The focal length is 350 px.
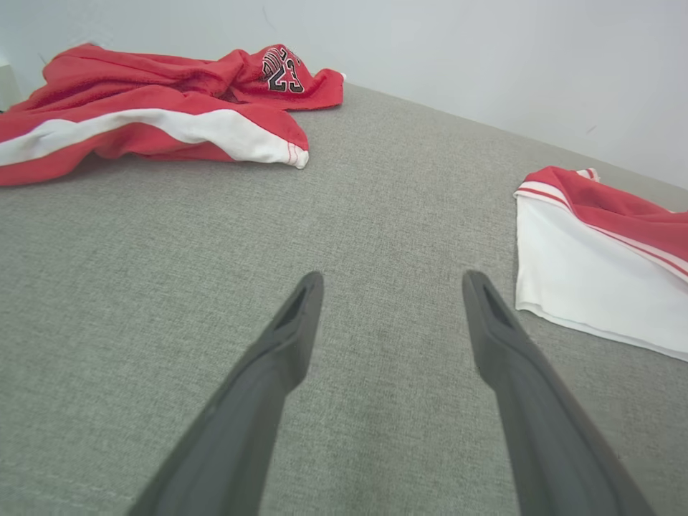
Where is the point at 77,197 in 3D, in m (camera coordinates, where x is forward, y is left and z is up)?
(0.231, 0.162, 0.037)

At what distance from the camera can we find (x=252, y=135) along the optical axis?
0.823 ft

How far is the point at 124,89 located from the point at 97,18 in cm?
59.2

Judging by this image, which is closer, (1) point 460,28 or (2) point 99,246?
(2) point 99,246

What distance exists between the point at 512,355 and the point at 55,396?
0.614 ft

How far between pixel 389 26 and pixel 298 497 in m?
0.636

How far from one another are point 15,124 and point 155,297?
17.1 cm

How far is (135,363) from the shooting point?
0.553 feet

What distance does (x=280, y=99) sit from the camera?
349mm

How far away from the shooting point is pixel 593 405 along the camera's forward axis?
6.45 inches

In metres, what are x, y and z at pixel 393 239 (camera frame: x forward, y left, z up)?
(0.227, -0.033, 0.012)

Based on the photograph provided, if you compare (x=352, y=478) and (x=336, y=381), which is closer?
(x=352, y=478)

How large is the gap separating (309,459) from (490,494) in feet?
0.268

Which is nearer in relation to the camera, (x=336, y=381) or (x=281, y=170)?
(x=336, y=381)

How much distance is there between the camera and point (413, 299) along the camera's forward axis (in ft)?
0.649

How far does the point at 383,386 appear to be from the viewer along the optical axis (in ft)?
0.545

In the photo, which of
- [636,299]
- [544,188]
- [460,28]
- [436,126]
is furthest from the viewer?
[460,28]

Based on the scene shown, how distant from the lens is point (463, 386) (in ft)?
0.550

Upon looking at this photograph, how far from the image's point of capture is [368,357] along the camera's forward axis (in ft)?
0.573

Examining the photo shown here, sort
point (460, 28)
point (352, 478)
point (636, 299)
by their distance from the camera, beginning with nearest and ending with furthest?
point (352, 478) → point (636, 299) → point (460, 28)

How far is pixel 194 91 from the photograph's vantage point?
28.7 cm

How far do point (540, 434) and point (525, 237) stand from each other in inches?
8.17

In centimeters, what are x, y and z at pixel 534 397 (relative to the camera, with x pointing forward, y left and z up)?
(6.3, -3.8, -2.8)
